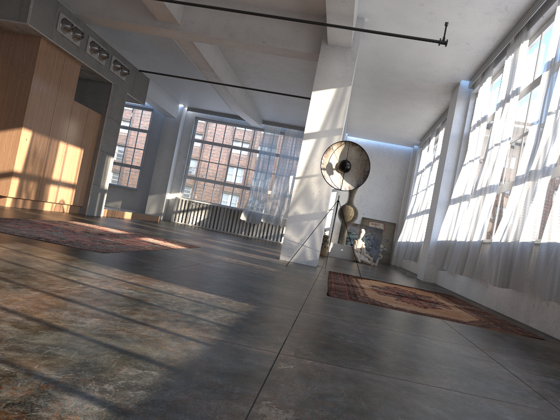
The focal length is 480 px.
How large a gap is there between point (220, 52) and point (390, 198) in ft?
26.6

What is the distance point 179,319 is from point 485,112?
7.26 metres

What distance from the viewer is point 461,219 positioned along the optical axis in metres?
7.91

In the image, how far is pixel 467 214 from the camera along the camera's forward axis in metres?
7.34

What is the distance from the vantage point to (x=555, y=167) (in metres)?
5.14

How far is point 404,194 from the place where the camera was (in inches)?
626

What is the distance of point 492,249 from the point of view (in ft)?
18.5

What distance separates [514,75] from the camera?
682cm

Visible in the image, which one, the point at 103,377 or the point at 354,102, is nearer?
the point at 103,377

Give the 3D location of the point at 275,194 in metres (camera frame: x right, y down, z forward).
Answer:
(-0.83, -0.88, 16.19)

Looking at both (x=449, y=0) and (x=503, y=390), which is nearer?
(x=503, y=390)

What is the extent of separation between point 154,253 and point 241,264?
1.03m

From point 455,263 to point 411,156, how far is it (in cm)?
940

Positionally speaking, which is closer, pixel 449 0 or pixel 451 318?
pixel 451 318

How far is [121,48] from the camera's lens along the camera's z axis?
1154cm

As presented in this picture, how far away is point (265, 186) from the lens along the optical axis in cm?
1636

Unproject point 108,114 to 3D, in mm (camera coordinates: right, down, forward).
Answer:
(-3909, -2151, 9823)

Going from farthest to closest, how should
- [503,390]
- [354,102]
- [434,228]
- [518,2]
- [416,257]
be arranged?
[354,102] → [416,257] → [434,228] → [518,2] → [503,390]

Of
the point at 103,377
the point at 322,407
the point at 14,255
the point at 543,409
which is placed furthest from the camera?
the point at 14,255

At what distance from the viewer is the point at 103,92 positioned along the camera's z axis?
32.1ft

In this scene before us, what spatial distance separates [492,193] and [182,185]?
12.4 m

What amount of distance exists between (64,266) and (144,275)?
0.49 m

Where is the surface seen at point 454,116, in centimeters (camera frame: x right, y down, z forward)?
(301, -205, 951)
